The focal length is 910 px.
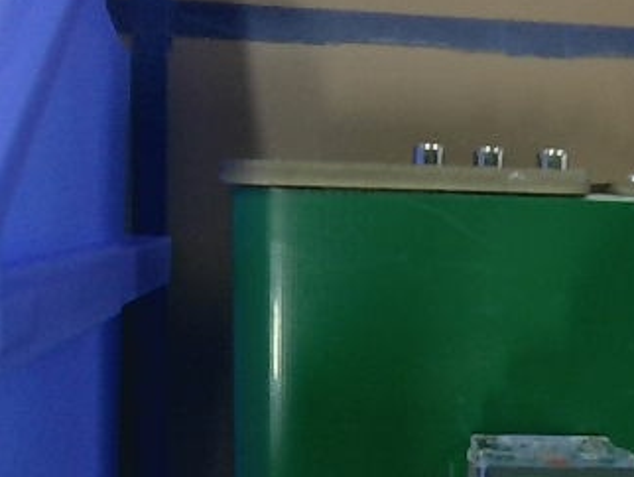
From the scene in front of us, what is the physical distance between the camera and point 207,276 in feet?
1.002

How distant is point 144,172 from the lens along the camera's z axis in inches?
11.93

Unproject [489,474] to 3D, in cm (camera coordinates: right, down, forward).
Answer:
(3.8, 5.2, 19.6)

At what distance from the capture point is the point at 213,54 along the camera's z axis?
1.007 ft

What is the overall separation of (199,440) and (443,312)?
0.117 meters

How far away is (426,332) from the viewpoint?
22.8cm

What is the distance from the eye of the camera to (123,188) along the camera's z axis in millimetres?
289

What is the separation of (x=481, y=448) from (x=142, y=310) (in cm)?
13.5

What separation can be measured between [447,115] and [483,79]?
17mm

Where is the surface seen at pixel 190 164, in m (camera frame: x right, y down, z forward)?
(-0.040, -0.023, 0.307)

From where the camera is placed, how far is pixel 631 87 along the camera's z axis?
0.301 meters

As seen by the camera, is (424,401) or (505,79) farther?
(505,79)

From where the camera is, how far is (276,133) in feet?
1.009

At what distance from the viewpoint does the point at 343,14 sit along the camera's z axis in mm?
302

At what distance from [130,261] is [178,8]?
0.092 m

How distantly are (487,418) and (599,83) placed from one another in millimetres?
135

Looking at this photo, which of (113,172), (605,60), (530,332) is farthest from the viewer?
(605,60)

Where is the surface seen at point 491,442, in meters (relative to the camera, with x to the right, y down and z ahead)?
(0.042, 0.049, 0.216)

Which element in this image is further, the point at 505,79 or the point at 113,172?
the point at 505,79

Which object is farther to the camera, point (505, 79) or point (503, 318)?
point (505, 79)

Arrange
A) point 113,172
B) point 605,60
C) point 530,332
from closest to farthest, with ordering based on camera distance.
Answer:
point 530,332, point 113,172, point 605,60

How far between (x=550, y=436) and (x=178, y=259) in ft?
0.465

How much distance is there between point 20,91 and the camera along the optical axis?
0.579ft
